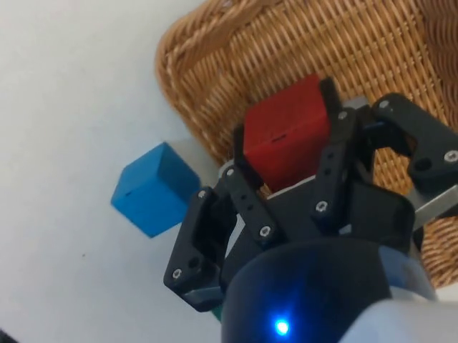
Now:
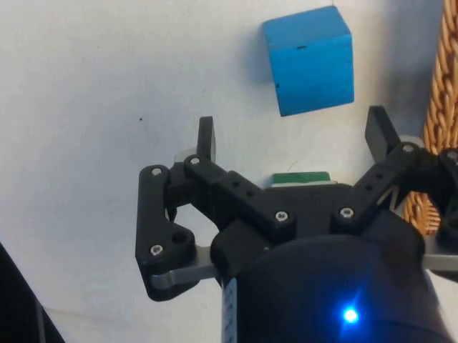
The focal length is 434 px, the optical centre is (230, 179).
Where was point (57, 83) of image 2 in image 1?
[18, 248]
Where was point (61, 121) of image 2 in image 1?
[35, 270]
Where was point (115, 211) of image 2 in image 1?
[108, 320]
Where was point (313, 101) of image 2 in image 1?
[165, 222]
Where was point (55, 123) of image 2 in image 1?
[32, 273]
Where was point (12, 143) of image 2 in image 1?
[14, 293]
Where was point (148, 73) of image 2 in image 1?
[70, 224]
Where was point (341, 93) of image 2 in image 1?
[181, 211]
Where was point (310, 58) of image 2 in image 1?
[140, 198]
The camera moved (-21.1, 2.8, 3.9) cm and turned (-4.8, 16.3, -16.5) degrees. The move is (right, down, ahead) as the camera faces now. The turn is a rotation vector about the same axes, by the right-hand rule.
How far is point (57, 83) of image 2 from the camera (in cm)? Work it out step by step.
Same point in image 1: (18, 248)
Lens distortion: small
With the camera's turn undone = (18, 248) rotated by (4.8, -16.3, 16.5) degrees = (-171, 126)
Disparity in x = -171 - 57 = -228 px
Pixels from centre = -171 - 230 = -401 px
Depth = (focal length * move right - pixels from centre * move ahead) / disparity = (434 * (-21.1) - (-401) * 3.9) / (-228) = (-9157.4 - (-1563.9)) / (-228) = -7593.5 / (-228) = 33.3 cm
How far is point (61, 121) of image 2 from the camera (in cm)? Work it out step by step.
Same point in image 1: (35, 270)
Lens distortion: small
With the camera's turn undone = (35, 270) rotated by (4.8, -16.3, 16.5) degrees = (-154, 157)
Disparity in x = -154 - 61 = -215 px
Pixels from centre = -154 - 230 = -384 px
Depth = (focal length * move right - pixels from centre * move ahead) / disparity = (434 * (-21.1) - (-384) * 3.9) / (-215) = (-9157.4 - (-1497.6)) / (-215) = -7659.8 / (-215) = 35.6 cm
